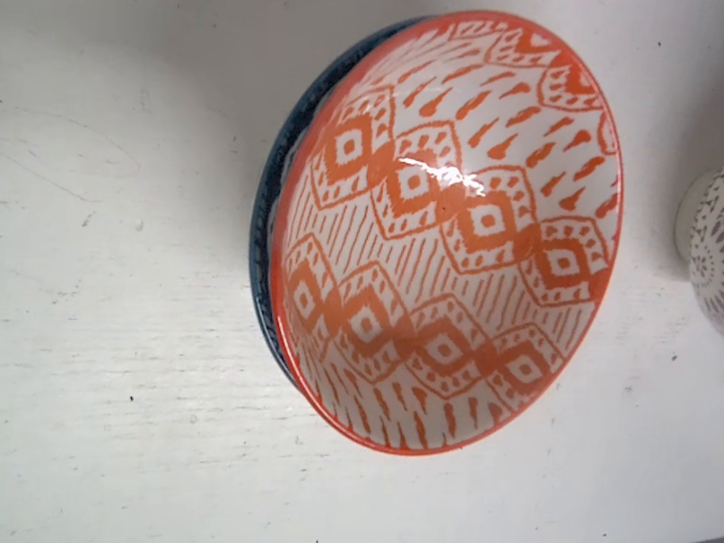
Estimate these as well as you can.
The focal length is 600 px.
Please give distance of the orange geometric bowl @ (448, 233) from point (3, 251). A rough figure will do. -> 0.15 m or so.
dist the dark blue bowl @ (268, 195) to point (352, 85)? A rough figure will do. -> Estimated: 0.03 m.
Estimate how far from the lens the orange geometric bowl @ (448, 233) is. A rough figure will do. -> I'd say 0.23 m.
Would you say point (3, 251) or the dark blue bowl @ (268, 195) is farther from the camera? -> Point (3, 251).
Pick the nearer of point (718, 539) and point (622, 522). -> Point (622, 522) is closest.
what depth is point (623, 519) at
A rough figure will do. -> About 0.36 m.
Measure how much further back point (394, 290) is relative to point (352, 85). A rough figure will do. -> It's 0.08 m farther away.
